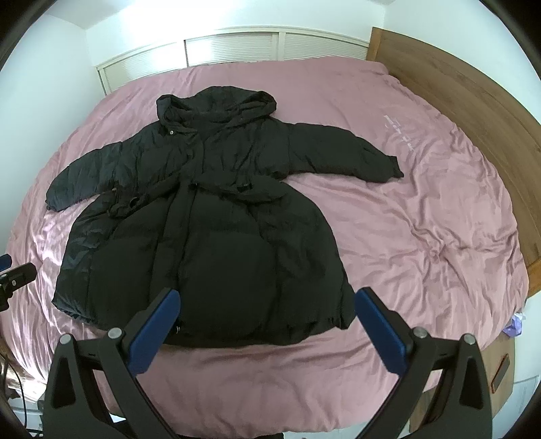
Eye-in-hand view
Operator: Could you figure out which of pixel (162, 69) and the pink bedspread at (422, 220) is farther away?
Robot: That would be pixel (162, 69).
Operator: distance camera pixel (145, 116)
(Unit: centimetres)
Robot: I'd say 69.3 centimetres.
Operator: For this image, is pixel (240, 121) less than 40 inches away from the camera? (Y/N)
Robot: Y
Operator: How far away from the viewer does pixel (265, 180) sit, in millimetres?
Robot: 419 millimetres or so.
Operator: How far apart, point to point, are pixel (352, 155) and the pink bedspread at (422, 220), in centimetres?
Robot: ~25.5 centimetres
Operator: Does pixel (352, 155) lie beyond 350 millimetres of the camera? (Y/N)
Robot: Y
